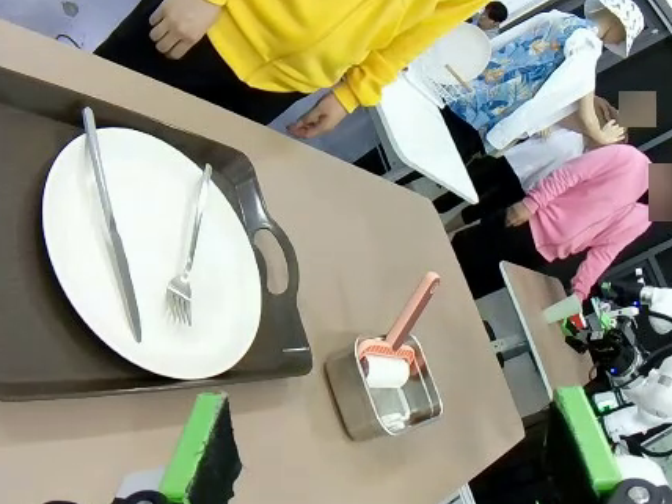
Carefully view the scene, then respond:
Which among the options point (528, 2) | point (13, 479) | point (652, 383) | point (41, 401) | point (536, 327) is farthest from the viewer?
point (528, 2)

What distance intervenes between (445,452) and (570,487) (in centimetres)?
76.2

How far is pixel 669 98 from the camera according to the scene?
4.306 m

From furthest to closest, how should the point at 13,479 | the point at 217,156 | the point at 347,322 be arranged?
the point at 347,322 → the point at 217,156 → the point at 13,479

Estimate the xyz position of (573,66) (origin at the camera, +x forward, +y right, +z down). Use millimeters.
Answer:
(1946, 890, -704)

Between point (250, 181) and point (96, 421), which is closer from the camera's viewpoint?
point (96, 421)

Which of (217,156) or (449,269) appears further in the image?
(449,269)

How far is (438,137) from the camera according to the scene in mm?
1722

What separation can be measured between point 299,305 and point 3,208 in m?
0.381

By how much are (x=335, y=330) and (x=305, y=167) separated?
274 mm

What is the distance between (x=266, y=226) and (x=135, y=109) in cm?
20.7

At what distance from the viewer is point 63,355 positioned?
1.318ft

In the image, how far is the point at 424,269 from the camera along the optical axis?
3.569 ft

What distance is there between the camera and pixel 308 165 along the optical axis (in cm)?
88.2

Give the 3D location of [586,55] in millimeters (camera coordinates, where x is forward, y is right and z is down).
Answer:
(1964, 957, -763)

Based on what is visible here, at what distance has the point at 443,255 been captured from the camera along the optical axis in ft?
3.978

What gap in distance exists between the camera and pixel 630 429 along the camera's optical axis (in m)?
1.852

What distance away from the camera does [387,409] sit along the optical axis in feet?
2.441

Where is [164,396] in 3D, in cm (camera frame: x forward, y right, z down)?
(46.8, -15.0, 12.4)

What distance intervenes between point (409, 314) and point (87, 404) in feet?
1.322

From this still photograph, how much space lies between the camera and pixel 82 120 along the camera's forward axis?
0.510 meters

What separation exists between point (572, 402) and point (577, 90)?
213.4 centimetres

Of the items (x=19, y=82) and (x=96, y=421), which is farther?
(x=19, y=82)
